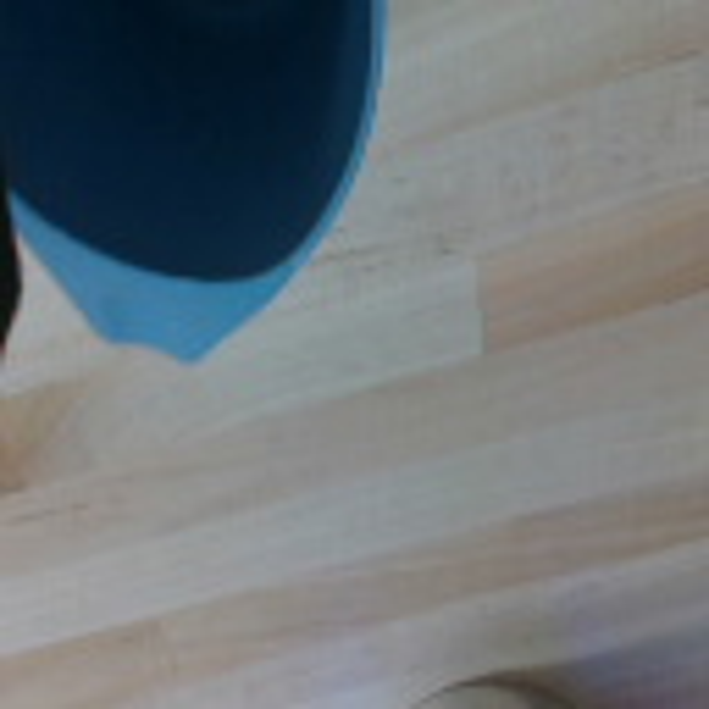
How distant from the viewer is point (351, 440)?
0.290 m

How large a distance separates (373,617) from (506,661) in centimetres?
7.5

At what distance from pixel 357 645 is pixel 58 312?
18.9 centimetres

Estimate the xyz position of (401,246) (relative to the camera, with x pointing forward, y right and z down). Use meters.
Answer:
(0.251, 0.017, -0.029)

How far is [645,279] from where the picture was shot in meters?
0.261

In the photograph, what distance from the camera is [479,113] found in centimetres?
23.1

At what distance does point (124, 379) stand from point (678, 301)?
0.713 feet

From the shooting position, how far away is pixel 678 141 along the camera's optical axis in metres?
0.238

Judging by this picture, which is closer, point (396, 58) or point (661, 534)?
point (396, 58)

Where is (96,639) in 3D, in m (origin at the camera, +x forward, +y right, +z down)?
(0.338, -0.127, 0.105)

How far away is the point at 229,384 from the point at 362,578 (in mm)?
103

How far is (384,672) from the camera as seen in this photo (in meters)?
0.358

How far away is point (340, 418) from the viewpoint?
0.934 feet

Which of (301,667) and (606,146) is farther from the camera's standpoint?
(301,667)

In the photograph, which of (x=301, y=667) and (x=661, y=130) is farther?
(x=301, y=667)

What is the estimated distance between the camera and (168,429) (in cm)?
28.4

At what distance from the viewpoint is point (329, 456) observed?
293mm

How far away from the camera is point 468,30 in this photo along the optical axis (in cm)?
21.9

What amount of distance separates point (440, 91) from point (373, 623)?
0.201 meters

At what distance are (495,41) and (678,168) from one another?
0.250 ft

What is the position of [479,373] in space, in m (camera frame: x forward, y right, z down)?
(0.277, 0.050, 0.006)
